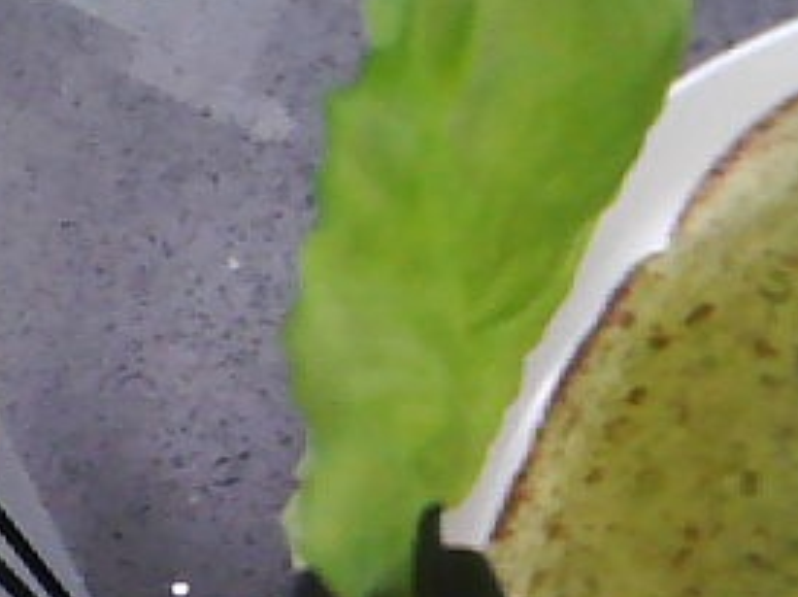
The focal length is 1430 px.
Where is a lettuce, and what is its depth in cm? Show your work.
Pixel: (531, 36)
Edge pixels: (320, 174), (565, 290)
Size in pixels = sqrt((565 - 320)^2 + (290 - 174)^2) = 271 px
Real size: about 2.3 cm
Distance = focal length * real size / size in pixels = 1430 * 2.3 / 271 = 12.1 cm
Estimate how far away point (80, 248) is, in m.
0.47
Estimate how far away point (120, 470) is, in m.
0.39
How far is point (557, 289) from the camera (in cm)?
12.2
